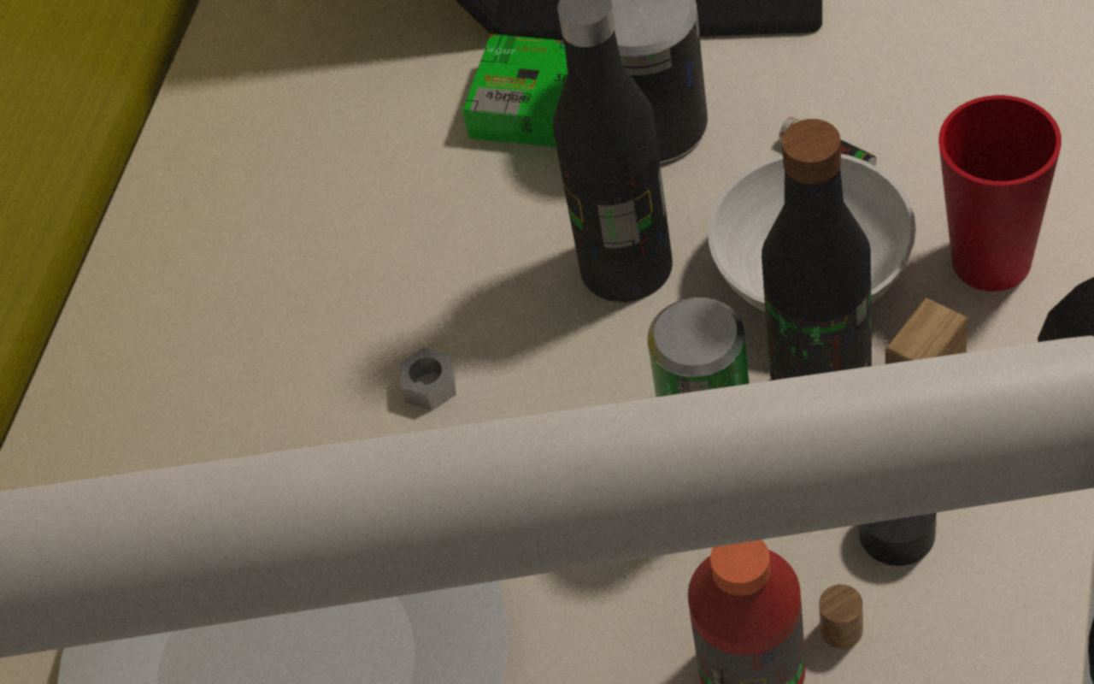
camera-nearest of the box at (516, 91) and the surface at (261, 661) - the surface at (261, 661)
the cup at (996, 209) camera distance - 119.8 cm
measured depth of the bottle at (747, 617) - 105.2 cm
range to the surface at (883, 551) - 116.0 cm
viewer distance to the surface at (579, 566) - 72.6 cm
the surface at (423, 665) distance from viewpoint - 116.4 cm
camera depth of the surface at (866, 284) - 113.2 cm
